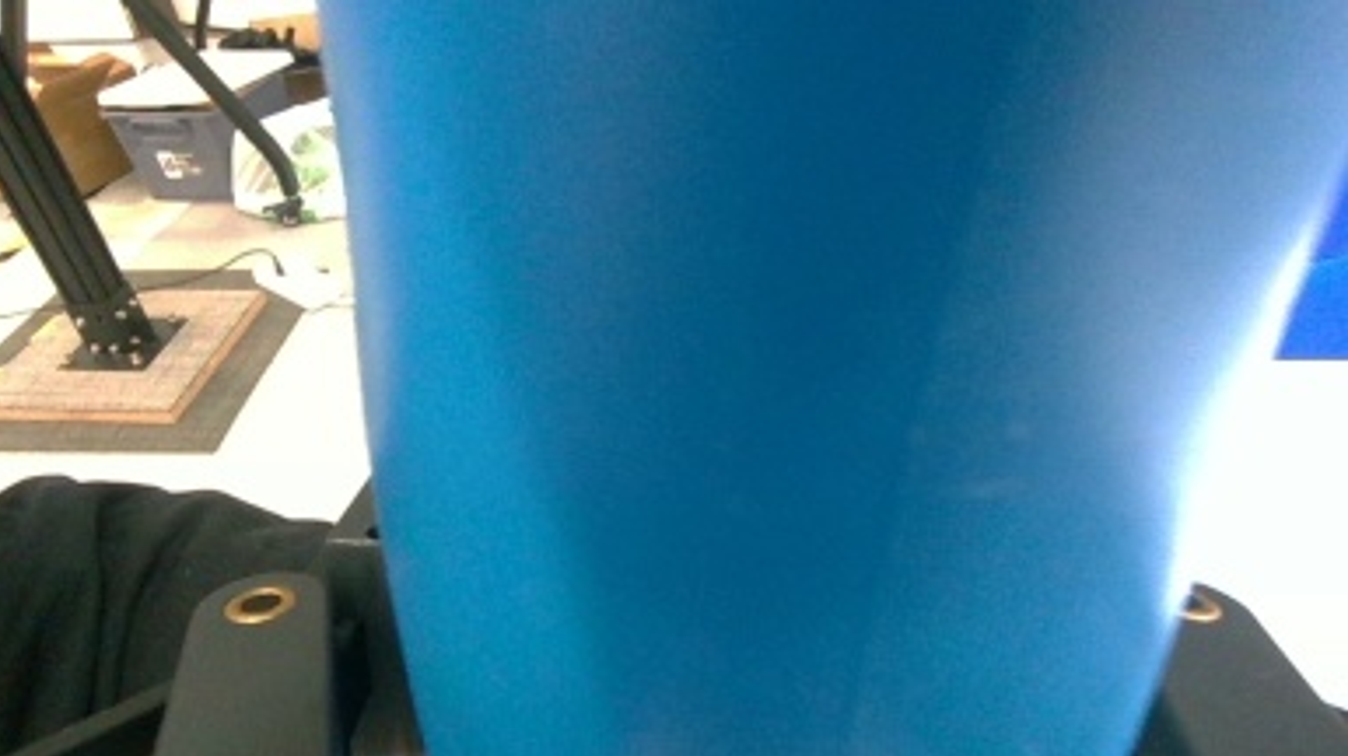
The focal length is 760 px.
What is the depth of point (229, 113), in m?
1.822
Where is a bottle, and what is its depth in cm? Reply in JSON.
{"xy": [793, 404], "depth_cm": 4.4}
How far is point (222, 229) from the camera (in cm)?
201.4
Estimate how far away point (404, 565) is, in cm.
6.4
